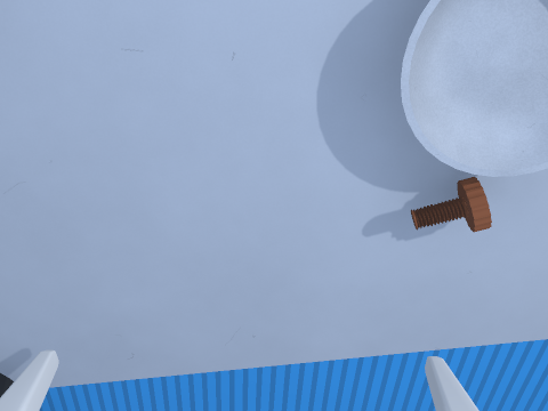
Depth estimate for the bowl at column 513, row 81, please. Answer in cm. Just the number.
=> 20.7
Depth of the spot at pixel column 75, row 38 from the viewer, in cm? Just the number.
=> 20.0
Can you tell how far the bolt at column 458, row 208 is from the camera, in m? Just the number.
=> 0.228
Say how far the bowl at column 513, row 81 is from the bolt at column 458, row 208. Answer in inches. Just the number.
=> 2.2
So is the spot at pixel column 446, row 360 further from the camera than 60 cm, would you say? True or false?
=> false
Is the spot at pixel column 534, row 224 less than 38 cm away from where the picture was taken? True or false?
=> true
